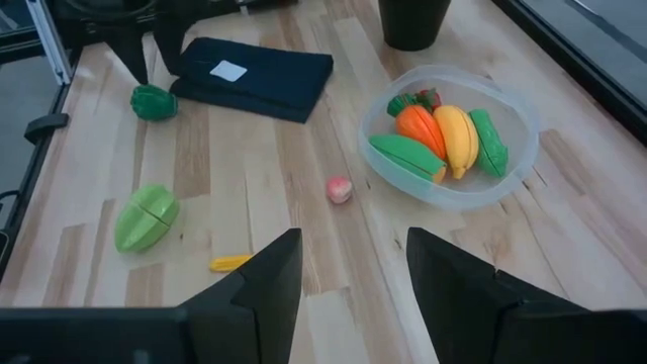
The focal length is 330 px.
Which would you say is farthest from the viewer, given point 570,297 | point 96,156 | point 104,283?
point 96,156

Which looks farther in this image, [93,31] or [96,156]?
[93,31]

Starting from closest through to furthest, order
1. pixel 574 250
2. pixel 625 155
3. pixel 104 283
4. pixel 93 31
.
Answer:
1. pixel 574 250
2. pixel 104 283
3. pixel 625 155
4. pixel 93 31

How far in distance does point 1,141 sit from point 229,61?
355 mm

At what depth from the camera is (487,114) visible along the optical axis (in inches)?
14.61

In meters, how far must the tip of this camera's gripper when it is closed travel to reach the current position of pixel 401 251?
0.23

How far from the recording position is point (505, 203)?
0.34 meters

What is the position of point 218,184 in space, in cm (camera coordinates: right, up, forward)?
(-12.8, 0.0, 39.6)

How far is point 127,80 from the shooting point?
53.4 cm

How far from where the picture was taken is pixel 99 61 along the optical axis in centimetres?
57.5

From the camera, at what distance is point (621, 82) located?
0.40 meters

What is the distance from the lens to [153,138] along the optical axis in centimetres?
45.2

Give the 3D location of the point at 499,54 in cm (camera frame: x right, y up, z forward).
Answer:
(25.6, 19.1, 47.8)

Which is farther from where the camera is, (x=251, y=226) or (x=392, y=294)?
(x=251, y=226)

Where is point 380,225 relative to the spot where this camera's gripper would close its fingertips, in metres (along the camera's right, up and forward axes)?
(0.047, -0.025, 0.236)

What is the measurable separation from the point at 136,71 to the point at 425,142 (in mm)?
354

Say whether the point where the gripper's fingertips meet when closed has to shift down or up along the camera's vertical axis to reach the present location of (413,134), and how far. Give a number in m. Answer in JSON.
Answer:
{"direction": "up", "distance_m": 0.073}

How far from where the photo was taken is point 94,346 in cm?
3.6

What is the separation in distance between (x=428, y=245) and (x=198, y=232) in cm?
32.2

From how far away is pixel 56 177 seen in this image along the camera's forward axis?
43.0 centimetres

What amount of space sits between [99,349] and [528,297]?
69 millimetres

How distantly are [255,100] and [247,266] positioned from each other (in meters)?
0.42

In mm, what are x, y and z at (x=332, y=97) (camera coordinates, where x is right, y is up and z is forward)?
(9, 122, 462)

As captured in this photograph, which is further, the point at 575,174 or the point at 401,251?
the point at 575,174

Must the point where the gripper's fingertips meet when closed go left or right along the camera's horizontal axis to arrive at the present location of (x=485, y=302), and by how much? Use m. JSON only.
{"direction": "right", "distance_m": 0.020}

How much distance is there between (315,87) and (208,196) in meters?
0.21

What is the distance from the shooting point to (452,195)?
12.00 inches
